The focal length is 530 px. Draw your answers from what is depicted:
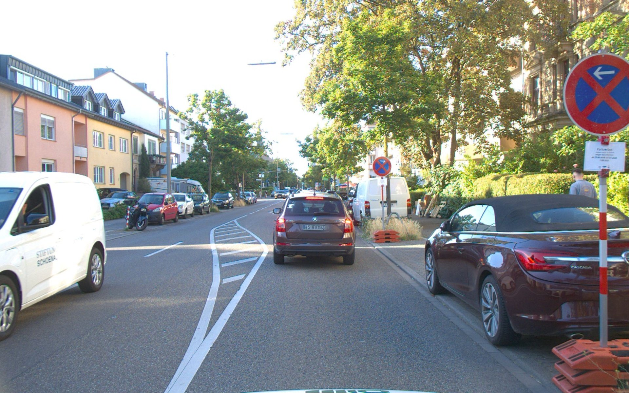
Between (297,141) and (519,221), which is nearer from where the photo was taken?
(519,221)

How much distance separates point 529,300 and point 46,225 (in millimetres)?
5633

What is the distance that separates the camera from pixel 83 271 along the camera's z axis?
7685 mm

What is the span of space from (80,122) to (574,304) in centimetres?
4539

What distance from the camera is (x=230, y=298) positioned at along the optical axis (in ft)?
24.8

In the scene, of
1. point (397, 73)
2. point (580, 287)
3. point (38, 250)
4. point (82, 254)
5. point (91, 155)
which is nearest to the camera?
point (580, 287)

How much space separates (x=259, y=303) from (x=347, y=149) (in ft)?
97.9

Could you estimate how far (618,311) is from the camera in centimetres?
440

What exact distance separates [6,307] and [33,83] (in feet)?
123

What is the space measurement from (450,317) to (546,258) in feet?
7.30

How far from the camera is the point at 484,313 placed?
6.34 metres

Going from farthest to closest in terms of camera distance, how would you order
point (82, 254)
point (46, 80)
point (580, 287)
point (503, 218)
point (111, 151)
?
1. point (111, 151)
2. point (46, 80)
3. point (82, 254)
4. point (503, 218)
5. point (580, 287)

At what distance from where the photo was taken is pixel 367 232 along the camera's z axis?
704 inches

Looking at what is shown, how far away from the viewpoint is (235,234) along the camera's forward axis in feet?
60.5

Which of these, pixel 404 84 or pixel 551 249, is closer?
pixel 551 249

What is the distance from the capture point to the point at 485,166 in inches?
842

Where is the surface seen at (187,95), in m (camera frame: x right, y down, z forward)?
(-10.21, -7.21, 41.02)

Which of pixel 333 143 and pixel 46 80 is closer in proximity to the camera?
pixel 333 143

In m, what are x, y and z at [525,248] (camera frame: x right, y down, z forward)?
(1.92, 0.49, 4.92)

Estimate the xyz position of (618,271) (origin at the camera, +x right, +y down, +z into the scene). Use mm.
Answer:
(2233, 558, 3959)

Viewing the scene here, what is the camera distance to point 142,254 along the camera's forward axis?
1338cm

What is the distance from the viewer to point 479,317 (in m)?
6.45

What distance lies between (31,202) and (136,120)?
63.6 metres
